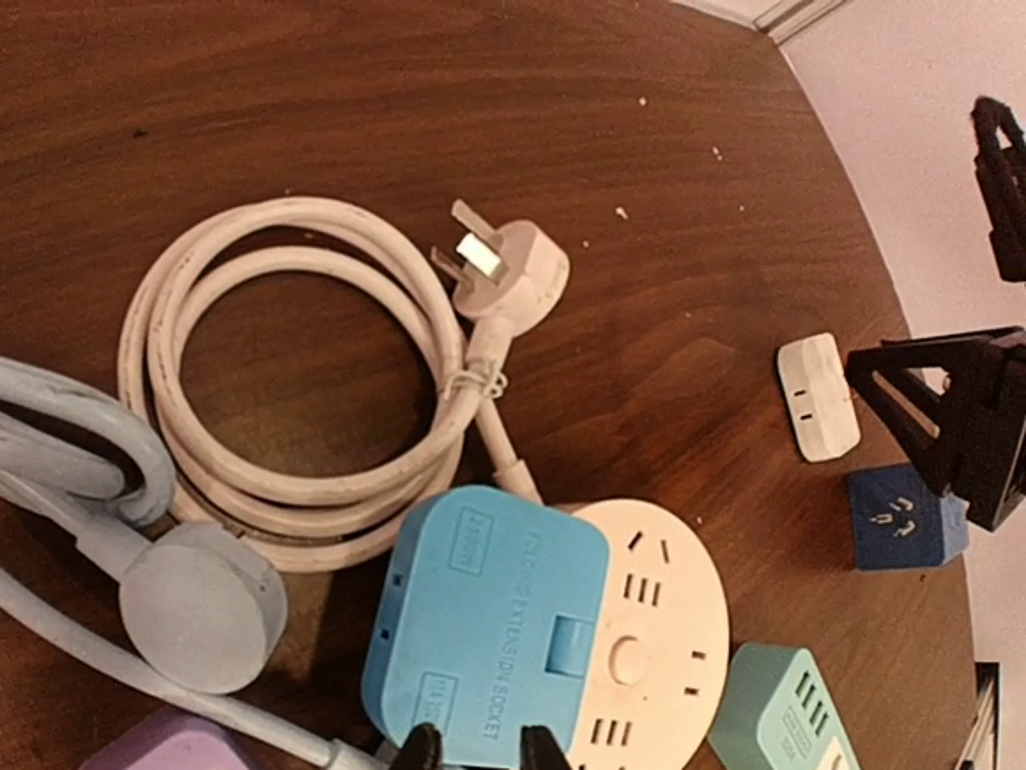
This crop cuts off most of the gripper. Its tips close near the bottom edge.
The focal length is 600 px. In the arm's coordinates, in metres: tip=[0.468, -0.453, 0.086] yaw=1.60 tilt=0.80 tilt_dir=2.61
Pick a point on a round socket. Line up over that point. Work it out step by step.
Round socket: at (673, 646)
Where the gripper would land: (353, 683)
Gap right in the image ≈ 0.096 m
Gap up in the image ≈ 0.007 m
Image right, in the arm's axes = (cos(yaw), sin(yaw)) = (cos(1.60), sin(1.60)) = (-0.029, 1.000)
Image up, in the arm's axes = (-sin(yaw), cos(yaw)) = (-1.000, -0.029)
Move = gap right × image right + gap up × image up = 0.096 × (-0.029, 1.000) + 0.007 × (-1.000, -0.029) = (-0.010, 0.096) m
New position = tip + move = (0.468, -0.453) + (-0.010, 0.096) = (0.458, -0.357) m
Distance to move = √((-0.010)² + 0.096²) = 0.097 m
Lined up before moving (within 0.02 m)? 0.097 ≥ 0.02, so no
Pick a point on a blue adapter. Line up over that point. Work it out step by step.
Blue adapter: at (487, 629)
Where the gripper would land: (353, 683)
Gap right in the image ≈ 0.018 m
Gap up in the image ≈ 0.019 m
Image right, in the arm's axes = (cos(yaw), sin(yaw)) = (cos(1.60), sin(1.60)) = (-0.029, 1.000)
Image up, in the arm's axes = (-sin(yaw), cos(yaw)) = (-1.000, -0.029)
Move = gap right × image right + gap up × image up = 0.018 × (-0.029, 1.000) + 0.019 × (-1.000, -0.029) = (-0.020, 0.017) m
New position = tip + move = (0.468, -0.453) + (-0.020, 0.017) = (0.448, -0.436) m
Distance to move = √((-0.020)² + 0.017²) = 0.026 m
Lined up before moving (within 0.02 m)? 0.026 ≥ 0.02, so no
